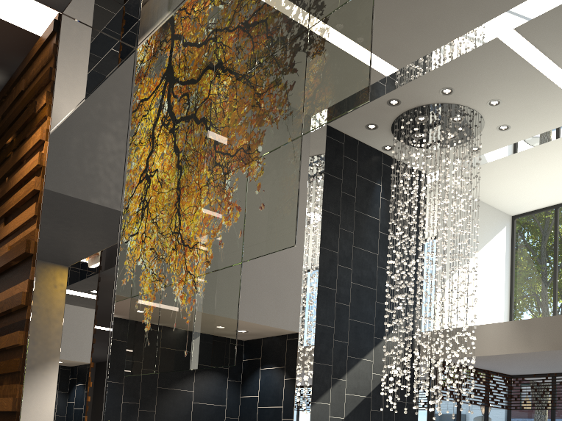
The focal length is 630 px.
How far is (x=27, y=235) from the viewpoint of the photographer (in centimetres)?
240

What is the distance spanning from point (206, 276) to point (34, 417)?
5.61 feet

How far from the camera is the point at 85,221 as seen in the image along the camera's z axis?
246 centimetres

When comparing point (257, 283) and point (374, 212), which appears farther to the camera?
point (374, 212)

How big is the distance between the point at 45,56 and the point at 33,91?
0.14 metres

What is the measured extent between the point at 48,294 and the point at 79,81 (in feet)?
2.73

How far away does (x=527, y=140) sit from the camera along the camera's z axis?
32.7 feet

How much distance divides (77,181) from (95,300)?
17.6 inches

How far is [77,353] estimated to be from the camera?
7.52 ft

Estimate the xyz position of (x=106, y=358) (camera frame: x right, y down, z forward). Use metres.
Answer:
(-0.66, 0.55, 2.35)

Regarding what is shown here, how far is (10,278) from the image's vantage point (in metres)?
2.47

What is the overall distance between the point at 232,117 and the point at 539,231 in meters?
9.72

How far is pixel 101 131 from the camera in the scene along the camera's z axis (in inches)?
103

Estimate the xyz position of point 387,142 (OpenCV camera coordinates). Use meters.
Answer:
(1.63, -0.99, 10.31)

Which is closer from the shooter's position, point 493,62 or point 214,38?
point 214,38

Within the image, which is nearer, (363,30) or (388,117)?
(363,30)

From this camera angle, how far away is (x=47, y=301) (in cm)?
228

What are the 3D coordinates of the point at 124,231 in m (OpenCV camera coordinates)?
(-1.16, 0.16, 4.84)

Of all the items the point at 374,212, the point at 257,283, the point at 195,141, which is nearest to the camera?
the point at 195,141

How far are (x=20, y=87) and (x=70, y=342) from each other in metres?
1.14

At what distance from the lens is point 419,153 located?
387 inches

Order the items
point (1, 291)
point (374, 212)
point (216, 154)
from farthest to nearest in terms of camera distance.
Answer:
point (374, 212) → point (216, 154) → point (1, 291)

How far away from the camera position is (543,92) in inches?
345
